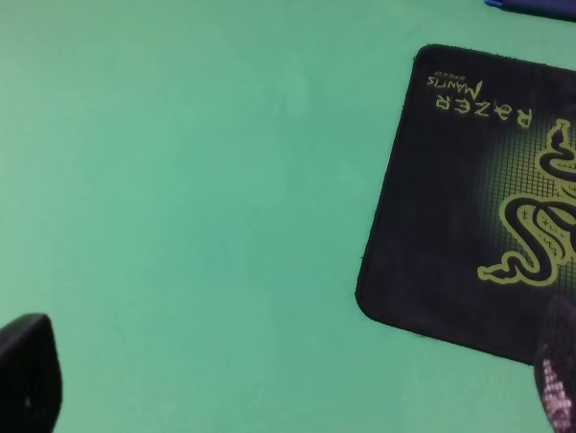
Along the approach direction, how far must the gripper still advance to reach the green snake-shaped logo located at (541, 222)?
Around 0.256 m forward.
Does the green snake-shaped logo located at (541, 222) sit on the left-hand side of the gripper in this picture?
No.
